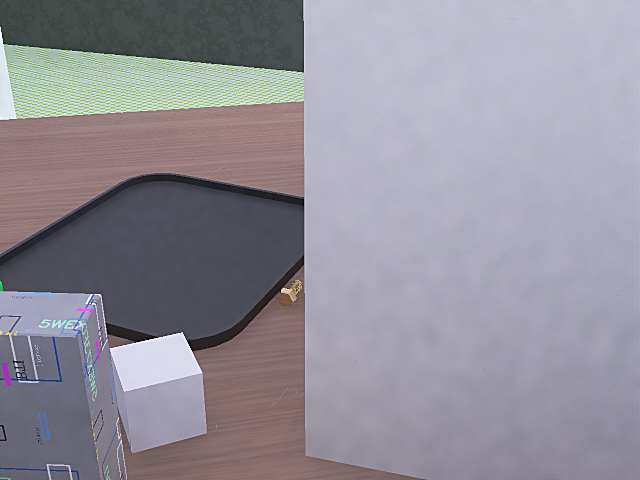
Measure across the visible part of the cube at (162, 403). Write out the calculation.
Physical size ~ 7.5 cm
Edge pixels: (149, 340), (171, 442)
Size in pixels = sqrt((171 - 149)**2 + (442 - 340)**2) = 104 px
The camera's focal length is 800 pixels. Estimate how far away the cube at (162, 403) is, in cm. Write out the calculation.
Distance = focal length * physical size / size in pixels = 800 * 7.5 / 104 = 57.7 cm
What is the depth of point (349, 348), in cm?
50.8
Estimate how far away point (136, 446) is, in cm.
55.9
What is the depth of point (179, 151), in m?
1.08
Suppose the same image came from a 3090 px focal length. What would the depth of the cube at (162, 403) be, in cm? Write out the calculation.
Distance = focal length * physical size / size in pixels = 3090 * 7.5 / 104 = 222.8 cm
